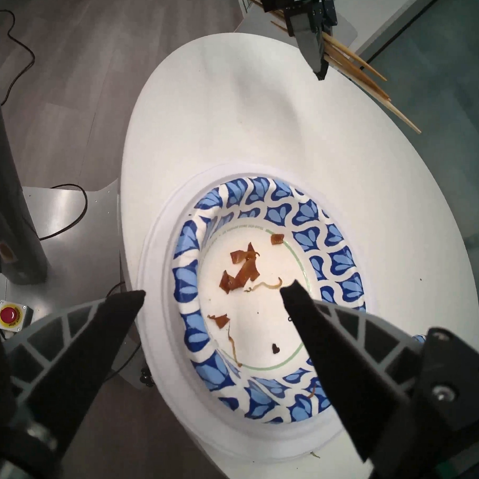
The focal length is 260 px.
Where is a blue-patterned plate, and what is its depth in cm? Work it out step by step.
Position in the image: (264, 380)
Endpoints: (243, 177), (296, 421)
Size in the image = √((296 - 243)² + (421 - 177)²) = 250 px
Real size ≈ 17.4 cm
Depth = focal length · real size / size in the image = 260 · 17.4 / 250 = 18.1 cm
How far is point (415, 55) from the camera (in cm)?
84.6
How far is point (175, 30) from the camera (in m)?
1.722
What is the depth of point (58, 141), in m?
1.007
